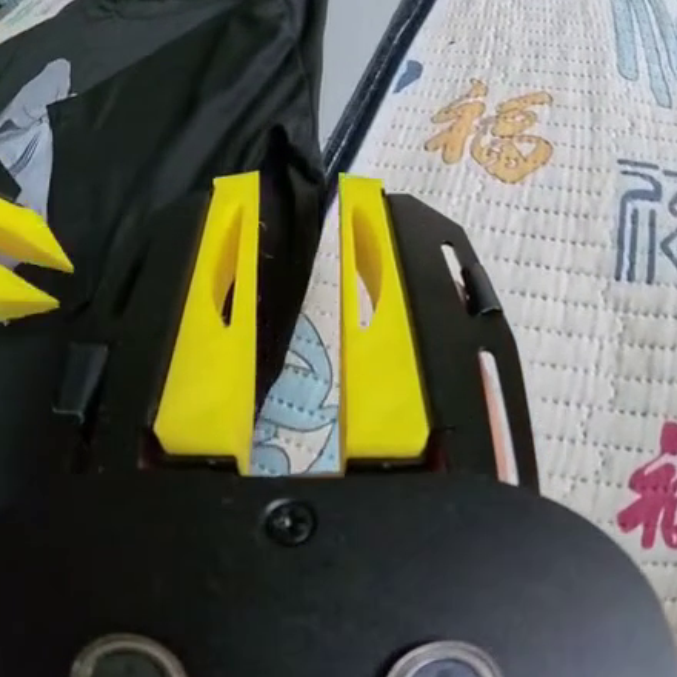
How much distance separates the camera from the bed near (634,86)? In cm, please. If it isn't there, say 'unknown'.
23.3
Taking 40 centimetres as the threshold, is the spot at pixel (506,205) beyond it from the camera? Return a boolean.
false
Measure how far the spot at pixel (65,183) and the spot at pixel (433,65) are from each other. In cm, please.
30.6
